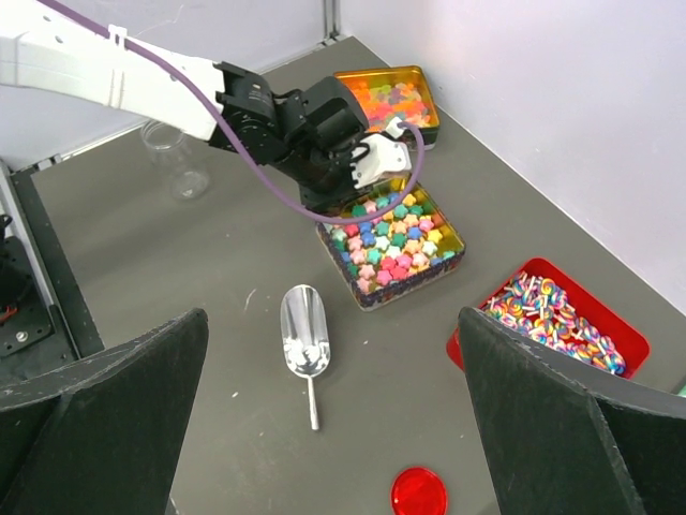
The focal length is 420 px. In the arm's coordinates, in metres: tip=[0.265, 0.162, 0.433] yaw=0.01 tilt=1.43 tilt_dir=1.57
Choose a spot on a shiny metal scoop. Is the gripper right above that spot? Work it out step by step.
Shiny metal scoop: at (303, 319)
Where the gripper would land: (326, 460)
Gap right in the image: about -0.032 m
Gap up in the image: about 0.160 m
Image right, in the arm's axes = (cos(yaw), sin(yaw)) = (cos(0.01), sin(0.01)) = (1.000, 0.010)
Image up, in the arm's axes = (-sin(yaw), cos(yaw)) = (-0.010, 1.000)
Move = gap right * image right + gap up * image up = -0.032 * (1.000, 0.010) + 0.160 * (-0.010, 1.000) = (-0.034, 0.160) m
New position = tip + move = (0.265, 0.162) + (-0.034, 0.160) = (0.231, 0.322) m
Length of the move = sqrt((-0.034)^2 + 0.160^2) = 0.164 m
Lined up (within 0.02 m)? 0.164 >= 0.02, so no
